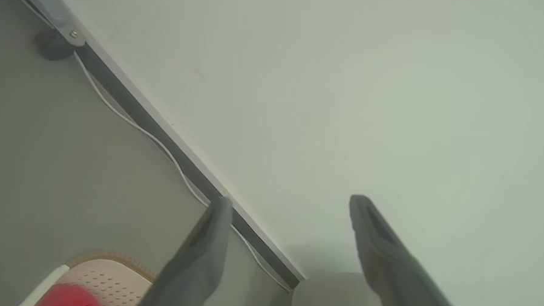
From the viewpoint of this photo, the basket near [89, 257] is 36cm away.
Seen from the camera, point [522, 266] lies at a depth of 73cm.
In camera coordinates, point [210, 46] has a depth of 63cm.
The Euclidean distance from point [340, 239] to the basket near [89, 257] measures 64cm.
